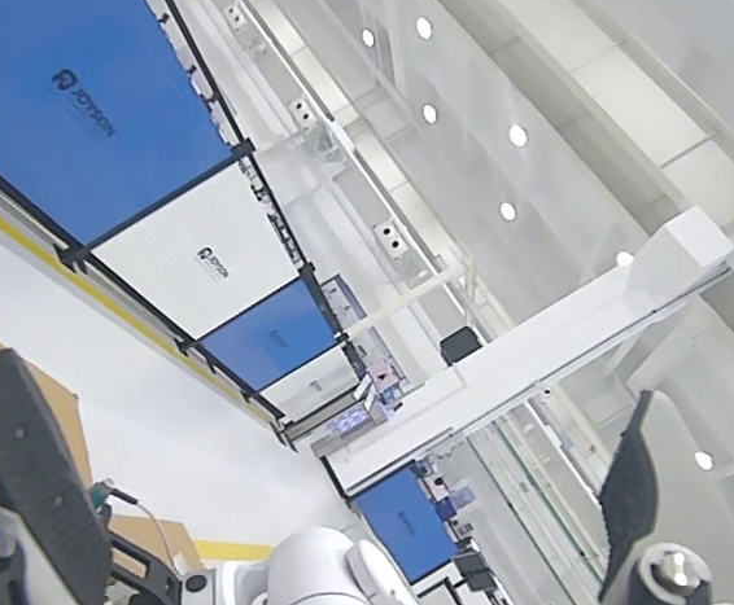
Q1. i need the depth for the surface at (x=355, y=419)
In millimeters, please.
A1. 6382 mm.

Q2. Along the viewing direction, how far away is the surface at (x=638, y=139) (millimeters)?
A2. 5681 mm.

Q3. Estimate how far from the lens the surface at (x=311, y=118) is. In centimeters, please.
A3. 804.3 cm.

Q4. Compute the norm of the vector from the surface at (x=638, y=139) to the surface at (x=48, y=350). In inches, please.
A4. 204.1 in.

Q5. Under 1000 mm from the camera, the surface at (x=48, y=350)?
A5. No.

